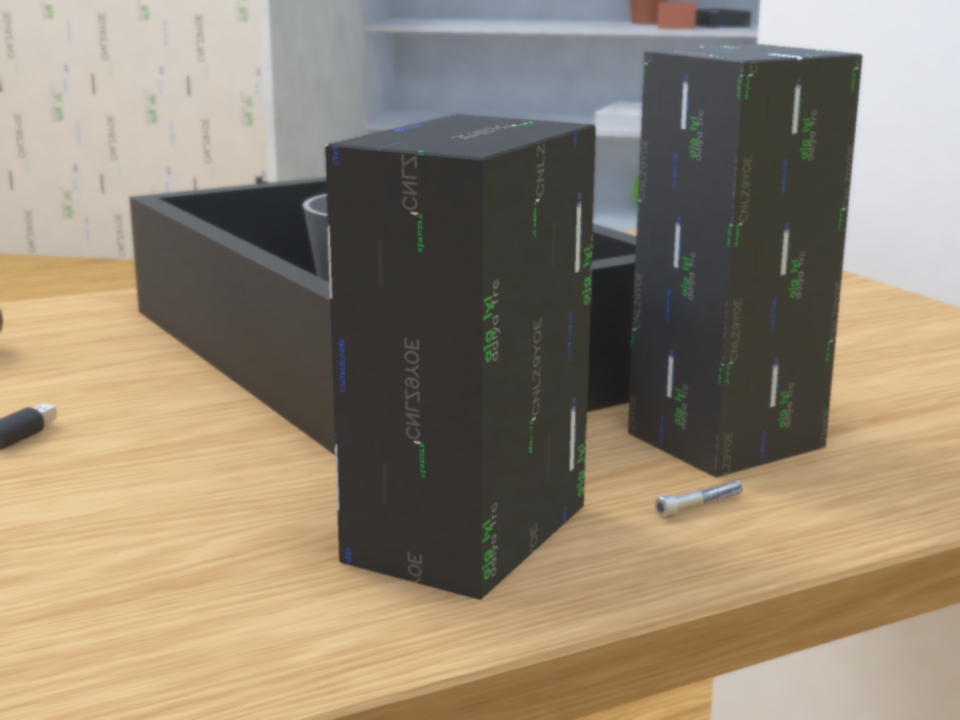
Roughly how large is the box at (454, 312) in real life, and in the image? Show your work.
Actual size ≈ 18.3 cm
Edges: (446, 590), (461, 114)
Size in the image = sqrt((461 - 446)^2 + (590 - 114)^2) = 476 px
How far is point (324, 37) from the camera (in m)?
2.10
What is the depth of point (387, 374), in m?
0.46
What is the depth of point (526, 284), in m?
0.46
